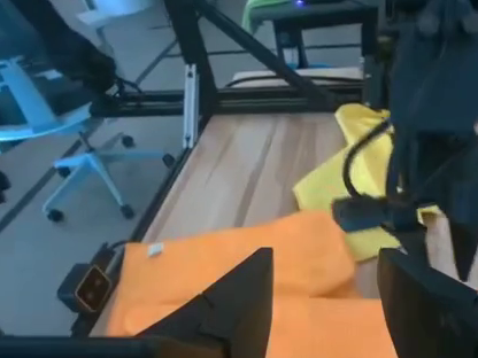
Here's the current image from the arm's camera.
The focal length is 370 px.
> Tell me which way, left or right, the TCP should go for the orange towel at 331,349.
Right
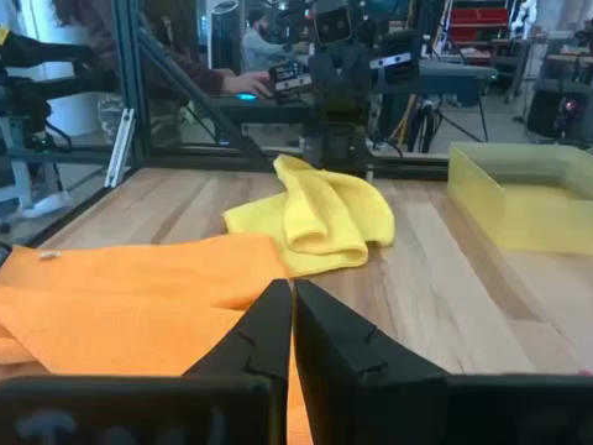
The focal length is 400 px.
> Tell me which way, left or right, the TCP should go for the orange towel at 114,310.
Left
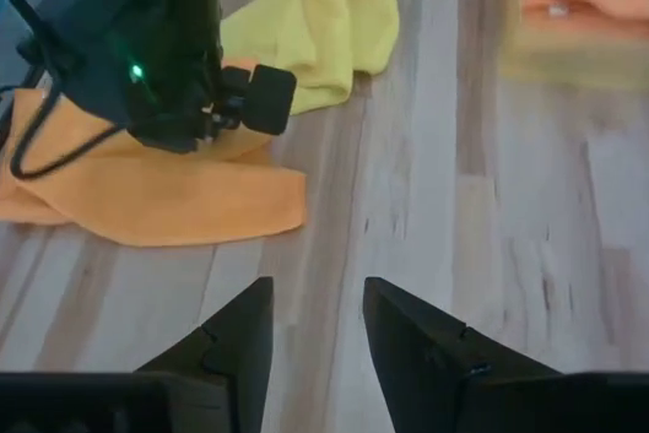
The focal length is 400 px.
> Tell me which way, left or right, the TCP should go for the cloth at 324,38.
Right
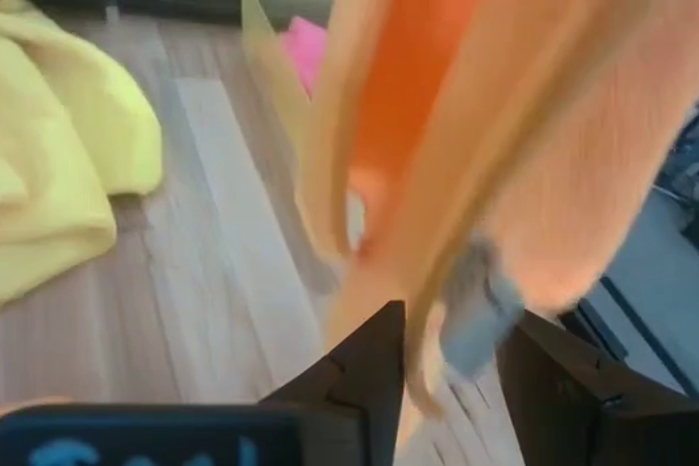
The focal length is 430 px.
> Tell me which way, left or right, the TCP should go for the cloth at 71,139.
Left
